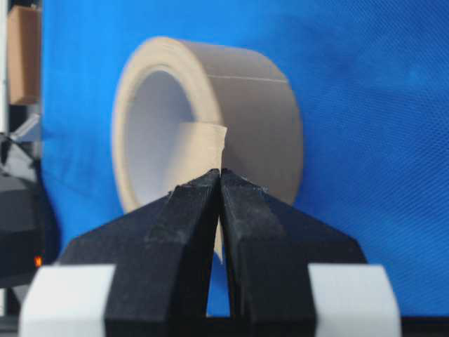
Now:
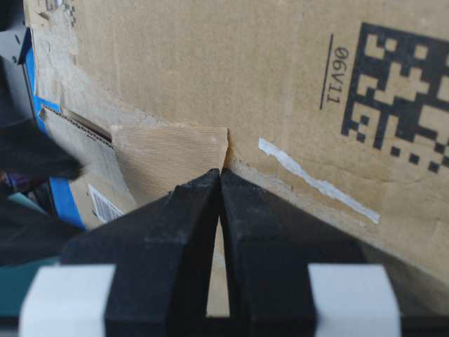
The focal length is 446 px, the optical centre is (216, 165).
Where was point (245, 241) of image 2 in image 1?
on the gripper
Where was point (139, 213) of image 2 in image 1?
on the gripper
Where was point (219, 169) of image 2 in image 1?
moved
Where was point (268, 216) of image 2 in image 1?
on the gripper
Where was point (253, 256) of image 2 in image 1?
on the gripper
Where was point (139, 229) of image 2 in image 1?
on the gripper
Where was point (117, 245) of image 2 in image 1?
on the gripper
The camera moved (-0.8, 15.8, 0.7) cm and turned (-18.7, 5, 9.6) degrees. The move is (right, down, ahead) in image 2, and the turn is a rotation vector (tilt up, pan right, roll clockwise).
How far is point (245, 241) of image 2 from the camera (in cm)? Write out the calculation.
Same point in image 1: it moves with the camera, so can't triangulate
Depth ≈ 8.8 cm
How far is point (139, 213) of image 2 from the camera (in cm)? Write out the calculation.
Same point in image 1: it moves with the camera, so can't triangulate
Depth ≈ 11.0 cm
